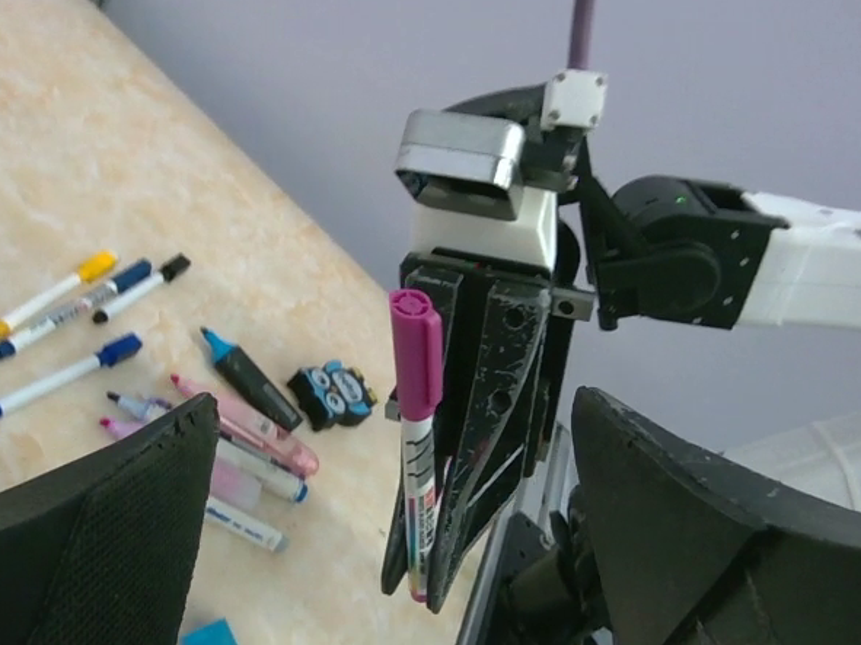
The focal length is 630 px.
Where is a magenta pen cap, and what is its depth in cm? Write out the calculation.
Position in the image: (413, 313)
Edge pixels: (395, 355), (441, 352)
Apparent size = sqrt((441 - 395)^2 + (355 - 352)^2) = 46 px
Physical size: about 1.3 cm
Distance from the camera = focal length * physical size / apparent size = 630 * 1.3 / 46 = 17.8 cm
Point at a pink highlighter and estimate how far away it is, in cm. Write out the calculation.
Position in the image: (249, 427)
Edge pixels: (170, 377), (315, 472)
Apparent size = sqrt((315 - 170)^2 + (472 - 377)^2) = 173 px
Physical size: about 11.7 cm
Distance from the camera = focal length * physical size / apparent size = 630 * 11.7 / 173 = 42.6 cm
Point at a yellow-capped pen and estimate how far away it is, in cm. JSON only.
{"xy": [104, 259], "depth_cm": 43.5}
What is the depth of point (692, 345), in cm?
68.7
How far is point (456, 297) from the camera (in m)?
0.241
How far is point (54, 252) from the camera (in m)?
0.425
